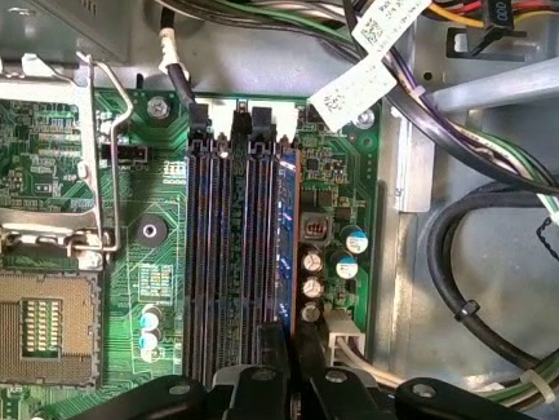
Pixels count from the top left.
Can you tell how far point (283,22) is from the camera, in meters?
0.169 meters.

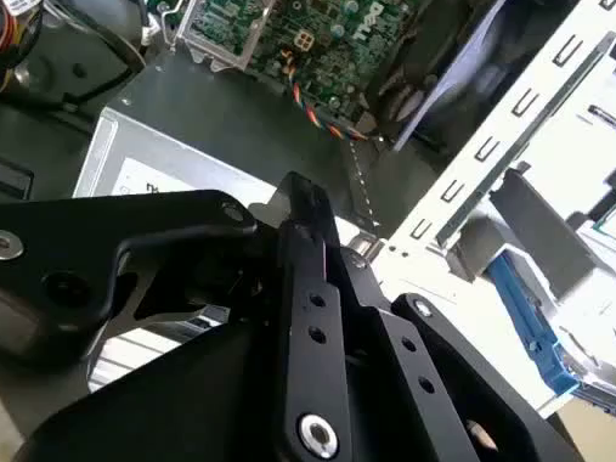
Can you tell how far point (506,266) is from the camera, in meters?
0.383 meters.

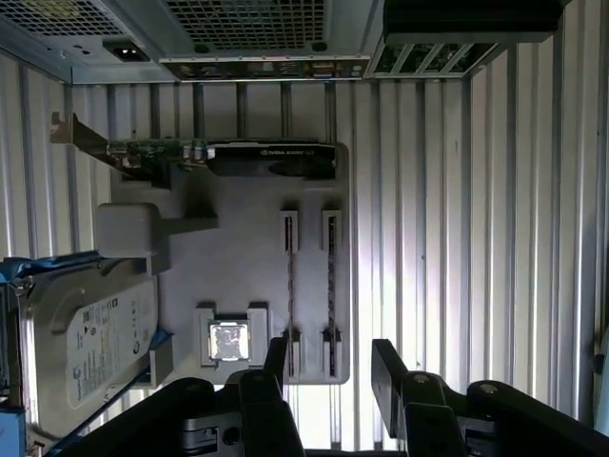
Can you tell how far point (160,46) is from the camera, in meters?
0.254 meters.

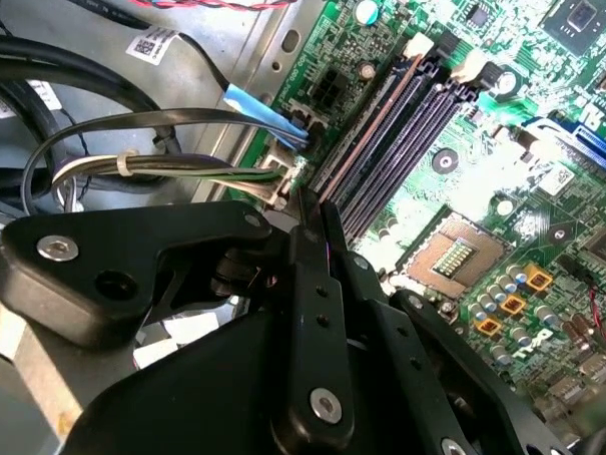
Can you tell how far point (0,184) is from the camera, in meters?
0.162 meters.

